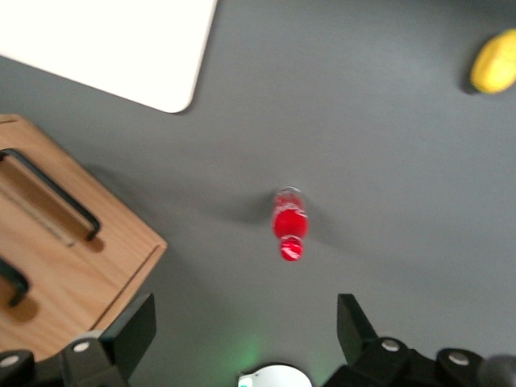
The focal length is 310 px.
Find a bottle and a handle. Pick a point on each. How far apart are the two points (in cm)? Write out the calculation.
Bottle: pixel (289, 217), depth ≈ 45.6 cm
Handle: pixel (6, 152), depth ≈ 41.7 cm
Gap in the image plane ≈ 39.7 cm
Depth gap = 45.6 - 41.7 = 3.9 cm
Distance = √(gap in the image plane² + depth gap²) = √(39.7² + 3.9²) = 39.9 cm
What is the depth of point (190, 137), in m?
0.53
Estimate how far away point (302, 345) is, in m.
0.68
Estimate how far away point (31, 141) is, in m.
0.51
